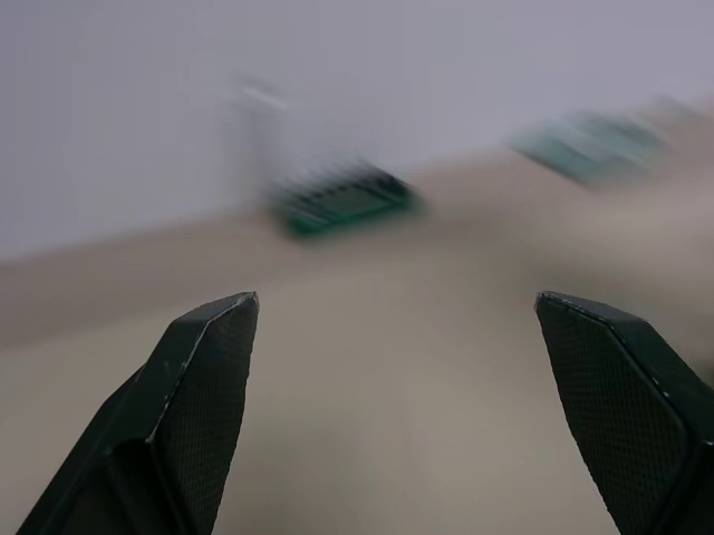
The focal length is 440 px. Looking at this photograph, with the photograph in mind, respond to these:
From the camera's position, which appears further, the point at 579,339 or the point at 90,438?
the point at 579,339

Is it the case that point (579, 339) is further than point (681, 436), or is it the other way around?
point (579, 339)

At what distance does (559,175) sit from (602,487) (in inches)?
21.82

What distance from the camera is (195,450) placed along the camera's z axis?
0.07 meters

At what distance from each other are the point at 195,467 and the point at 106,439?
0.01 m

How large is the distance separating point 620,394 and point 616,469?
0.043ft

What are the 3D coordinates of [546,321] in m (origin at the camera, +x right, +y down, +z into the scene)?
(0.043, 0.012, 0.100)

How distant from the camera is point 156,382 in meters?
0.06

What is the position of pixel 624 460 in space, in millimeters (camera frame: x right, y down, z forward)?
(43, 30, 69)

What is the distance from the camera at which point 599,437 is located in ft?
0.25

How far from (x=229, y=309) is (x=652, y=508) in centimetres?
7.6

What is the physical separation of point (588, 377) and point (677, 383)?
0.060ft

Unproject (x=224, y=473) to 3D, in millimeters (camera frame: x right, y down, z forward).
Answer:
(-23, 36, 77)

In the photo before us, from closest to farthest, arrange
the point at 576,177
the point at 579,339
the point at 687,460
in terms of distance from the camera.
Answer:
the point at 687,460 < the point at 579,339 < the point at 576,177

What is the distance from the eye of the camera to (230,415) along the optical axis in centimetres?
8.1

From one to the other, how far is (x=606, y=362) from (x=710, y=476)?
2.2 centimetres

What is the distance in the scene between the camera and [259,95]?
0.56m

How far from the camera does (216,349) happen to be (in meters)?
0.08

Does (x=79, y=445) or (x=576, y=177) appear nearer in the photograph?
(x=79, y=445)

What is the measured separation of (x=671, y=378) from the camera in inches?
2.49

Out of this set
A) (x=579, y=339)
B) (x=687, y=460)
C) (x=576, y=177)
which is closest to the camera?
(x=687, y=460)

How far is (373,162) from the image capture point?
2.176 feet

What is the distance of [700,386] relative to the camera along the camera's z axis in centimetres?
6.2
